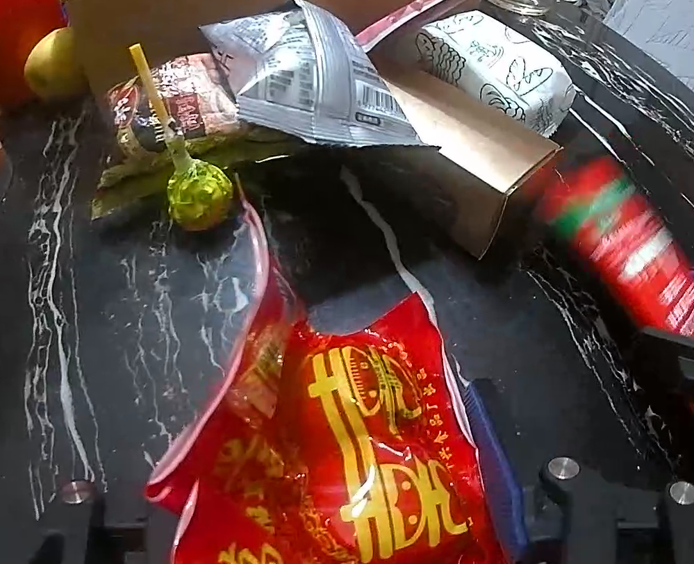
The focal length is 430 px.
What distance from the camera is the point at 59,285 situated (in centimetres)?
15.3

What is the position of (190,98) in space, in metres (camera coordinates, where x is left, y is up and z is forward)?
(0.064, 0.073, 0.152)

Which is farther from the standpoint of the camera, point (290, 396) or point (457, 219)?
point (457, 219)

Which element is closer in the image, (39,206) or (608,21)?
(39,206)

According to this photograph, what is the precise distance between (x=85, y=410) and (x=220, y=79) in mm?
139

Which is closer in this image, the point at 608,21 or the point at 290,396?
the point at 290,396

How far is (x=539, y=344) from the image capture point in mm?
139

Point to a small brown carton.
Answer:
(476, 153)

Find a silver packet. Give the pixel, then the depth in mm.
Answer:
[309, 76], 116 mm

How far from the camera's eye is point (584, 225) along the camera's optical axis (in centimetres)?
13.3

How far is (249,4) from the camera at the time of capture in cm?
17.3

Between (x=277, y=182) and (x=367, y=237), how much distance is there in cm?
5.0

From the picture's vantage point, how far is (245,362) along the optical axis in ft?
0.291

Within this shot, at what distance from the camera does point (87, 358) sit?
13.5 cm

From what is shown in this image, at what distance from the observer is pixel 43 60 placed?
0.199 meters

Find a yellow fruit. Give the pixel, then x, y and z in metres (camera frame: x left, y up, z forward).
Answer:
[55, 66], at (0.193, 0.138, 0.204)

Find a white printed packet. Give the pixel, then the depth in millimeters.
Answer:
(500, 73), 177 millimeters

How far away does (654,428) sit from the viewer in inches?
4.63

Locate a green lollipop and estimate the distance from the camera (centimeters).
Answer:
[199, 198], 15.0 centimeters

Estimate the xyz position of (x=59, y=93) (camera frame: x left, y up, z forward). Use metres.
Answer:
(0.197, 0.125, 0.220)

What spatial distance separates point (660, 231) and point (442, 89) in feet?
0.343

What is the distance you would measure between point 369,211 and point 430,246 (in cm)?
3.0
